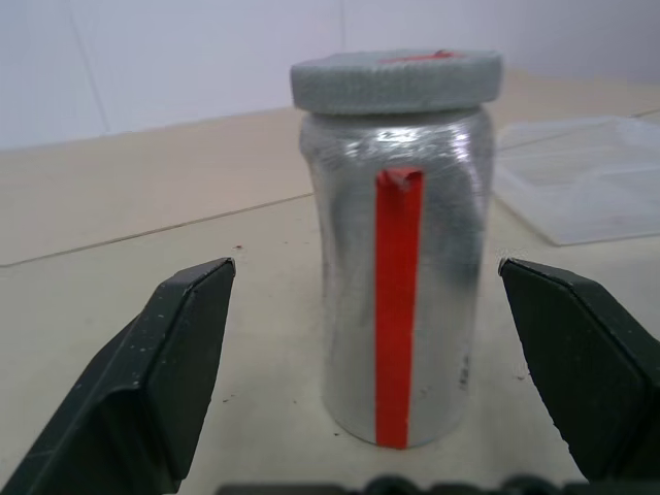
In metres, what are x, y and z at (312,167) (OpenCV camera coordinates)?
(-0.004, -0.018, 0.094)

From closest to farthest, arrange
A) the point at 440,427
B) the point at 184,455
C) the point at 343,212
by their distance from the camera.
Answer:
the point at 184,455, the point at 343,212, the point at 440,427

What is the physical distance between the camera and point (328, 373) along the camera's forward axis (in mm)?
126

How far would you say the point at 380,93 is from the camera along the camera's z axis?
7.9 cm

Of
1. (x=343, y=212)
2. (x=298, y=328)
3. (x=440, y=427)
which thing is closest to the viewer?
(x=343, y=212)

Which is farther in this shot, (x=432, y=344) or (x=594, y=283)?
(x=432, y=344)

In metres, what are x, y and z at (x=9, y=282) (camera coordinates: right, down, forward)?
(-0.187, 0.020, 0.231)

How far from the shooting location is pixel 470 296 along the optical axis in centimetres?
10.9

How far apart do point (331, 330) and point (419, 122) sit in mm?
61

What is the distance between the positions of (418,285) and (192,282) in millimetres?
52

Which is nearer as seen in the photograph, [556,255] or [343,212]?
[343,212]

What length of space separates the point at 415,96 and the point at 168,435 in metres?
0.075

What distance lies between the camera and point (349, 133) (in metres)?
0.085

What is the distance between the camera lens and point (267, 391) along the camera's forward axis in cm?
14.7

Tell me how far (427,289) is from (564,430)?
4.0cm

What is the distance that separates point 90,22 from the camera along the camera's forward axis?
1.794 feet

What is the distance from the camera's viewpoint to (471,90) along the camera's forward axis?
8.3cm

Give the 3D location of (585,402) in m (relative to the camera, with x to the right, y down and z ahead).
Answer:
(0.045, 0.027, 0.070)

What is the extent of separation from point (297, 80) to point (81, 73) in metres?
0.623

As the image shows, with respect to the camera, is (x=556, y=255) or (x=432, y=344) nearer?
(x=432, y=344)

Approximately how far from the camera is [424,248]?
0.093m

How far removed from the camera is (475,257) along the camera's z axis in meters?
0.104

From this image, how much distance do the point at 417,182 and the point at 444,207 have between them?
0.010 meters
